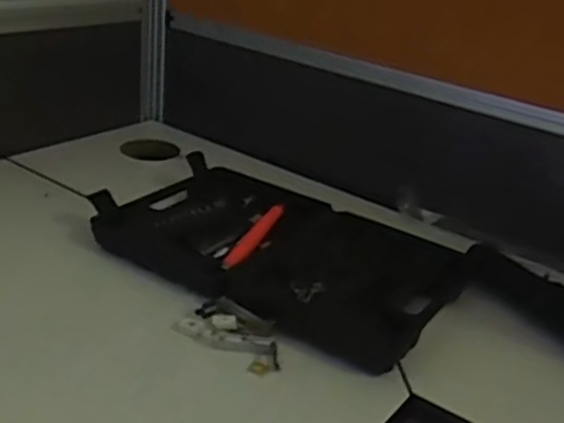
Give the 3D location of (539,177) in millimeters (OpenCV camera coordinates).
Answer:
(275, -37, 743)

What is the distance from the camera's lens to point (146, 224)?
698mm

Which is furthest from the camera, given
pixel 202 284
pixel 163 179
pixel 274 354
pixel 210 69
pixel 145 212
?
pixel 210 69

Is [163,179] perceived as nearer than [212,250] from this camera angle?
No

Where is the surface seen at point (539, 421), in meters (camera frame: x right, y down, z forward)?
(0.224, 0.183, 0.603)

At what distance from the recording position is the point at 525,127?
0.72 meters

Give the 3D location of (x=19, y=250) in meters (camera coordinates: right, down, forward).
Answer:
(-0.248, 0.037, 0.669)

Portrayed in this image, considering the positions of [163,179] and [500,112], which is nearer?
[500,112]

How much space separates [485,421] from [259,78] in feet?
1.71

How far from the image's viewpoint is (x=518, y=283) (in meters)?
0.65

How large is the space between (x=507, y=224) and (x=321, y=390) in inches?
13.95

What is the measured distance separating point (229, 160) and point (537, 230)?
410 mm

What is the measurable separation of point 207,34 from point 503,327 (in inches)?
21.49

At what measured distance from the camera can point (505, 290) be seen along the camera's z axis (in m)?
0.65

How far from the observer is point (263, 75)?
3.010 ft

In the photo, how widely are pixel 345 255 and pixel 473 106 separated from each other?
21.5 centimetres

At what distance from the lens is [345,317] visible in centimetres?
60.5

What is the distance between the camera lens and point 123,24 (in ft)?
3.11

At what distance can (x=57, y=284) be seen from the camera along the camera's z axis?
636mm

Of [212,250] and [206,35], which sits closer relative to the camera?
[212,250]

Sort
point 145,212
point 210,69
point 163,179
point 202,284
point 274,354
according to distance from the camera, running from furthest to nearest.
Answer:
point 210,69 > point 163,179 > point 145,212 > point 202,284 > point 274,354

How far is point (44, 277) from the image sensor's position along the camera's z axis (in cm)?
64.2

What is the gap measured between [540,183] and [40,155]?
1.951 ft
